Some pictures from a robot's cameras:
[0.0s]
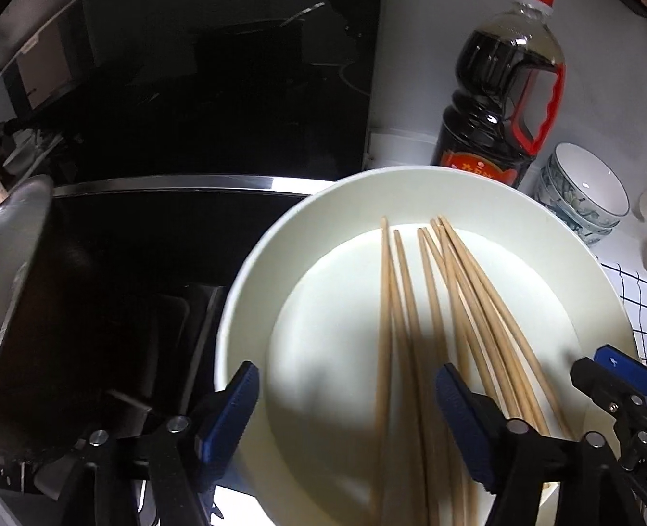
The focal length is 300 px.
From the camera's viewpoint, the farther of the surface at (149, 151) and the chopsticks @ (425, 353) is the surface at (149, 151).
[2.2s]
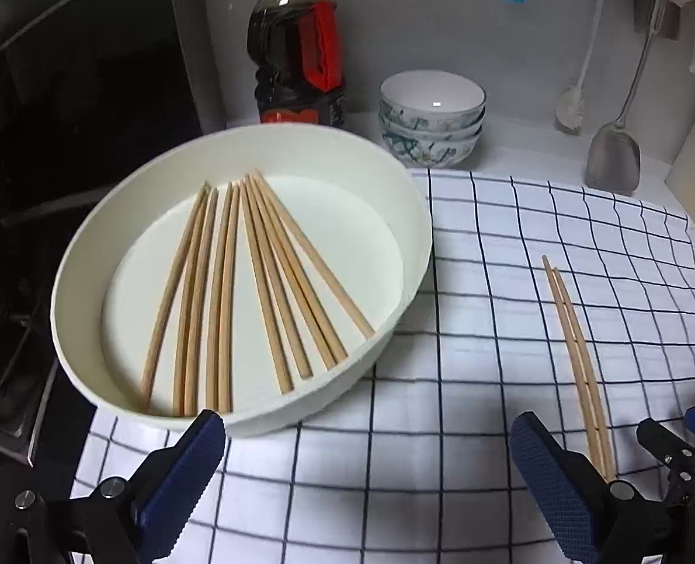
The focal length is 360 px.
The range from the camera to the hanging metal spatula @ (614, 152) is 33.9 cm.
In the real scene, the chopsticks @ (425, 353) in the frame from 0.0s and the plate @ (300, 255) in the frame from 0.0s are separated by 11.1 cm, point to point.
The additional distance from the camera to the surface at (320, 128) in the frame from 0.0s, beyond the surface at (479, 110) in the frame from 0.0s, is 6.4 cm.
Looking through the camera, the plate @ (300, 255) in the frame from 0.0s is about 20.8 cm away.
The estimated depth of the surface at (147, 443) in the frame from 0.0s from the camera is 6.3 cm.
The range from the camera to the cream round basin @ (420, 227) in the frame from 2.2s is 23.3 cm.
